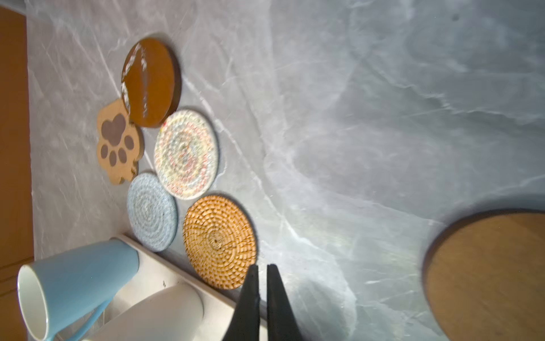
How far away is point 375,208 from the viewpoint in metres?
0.161

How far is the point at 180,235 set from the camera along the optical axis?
26.4 centimetres

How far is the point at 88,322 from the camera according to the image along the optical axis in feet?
0.886

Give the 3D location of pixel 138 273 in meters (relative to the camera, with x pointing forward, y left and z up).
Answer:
(0.306, 0.205, -0.163)

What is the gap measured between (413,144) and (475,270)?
0.089m

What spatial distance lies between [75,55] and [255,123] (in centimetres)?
39.5

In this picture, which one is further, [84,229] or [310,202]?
[84,229]

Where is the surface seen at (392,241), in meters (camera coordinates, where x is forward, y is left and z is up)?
(0.157, -0.104, -0.059)

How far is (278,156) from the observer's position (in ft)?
0.645

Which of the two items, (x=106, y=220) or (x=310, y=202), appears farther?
(x=106, y=220)

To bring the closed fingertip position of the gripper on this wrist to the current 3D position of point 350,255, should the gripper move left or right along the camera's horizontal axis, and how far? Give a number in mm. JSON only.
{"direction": "right", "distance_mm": 77}

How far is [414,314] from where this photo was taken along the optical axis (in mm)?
155

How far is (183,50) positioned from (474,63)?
281mm

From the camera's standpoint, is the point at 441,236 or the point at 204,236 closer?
the point at 441,236

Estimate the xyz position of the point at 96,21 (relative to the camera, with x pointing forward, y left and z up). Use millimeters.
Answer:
(316, 280, 222)

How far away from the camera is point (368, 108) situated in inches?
6.31

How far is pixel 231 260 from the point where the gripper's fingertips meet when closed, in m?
0.146

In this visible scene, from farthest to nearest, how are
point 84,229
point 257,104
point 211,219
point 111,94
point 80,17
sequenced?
1. point 84,229
2. point 80,17
3. point 111,94
4. point 211,219
5. point 257,104

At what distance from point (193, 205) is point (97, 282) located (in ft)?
0.519

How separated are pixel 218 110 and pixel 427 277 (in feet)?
0.781

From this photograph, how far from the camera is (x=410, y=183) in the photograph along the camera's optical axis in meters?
0.150

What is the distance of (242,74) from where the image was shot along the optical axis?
0.208 m

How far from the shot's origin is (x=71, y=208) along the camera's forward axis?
393 millimetres

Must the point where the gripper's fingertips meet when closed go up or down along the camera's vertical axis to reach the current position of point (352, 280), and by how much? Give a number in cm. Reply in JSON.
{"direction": "down", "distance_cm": 4.7}

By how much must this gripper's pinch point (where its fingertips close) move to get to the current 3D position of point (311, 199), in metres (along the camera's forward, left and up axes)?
(0.090, -0.044, 0.019)

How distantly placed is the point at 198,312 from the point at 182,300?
0.028 meters

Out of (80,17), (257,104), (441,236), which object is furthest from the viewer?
(80,17)
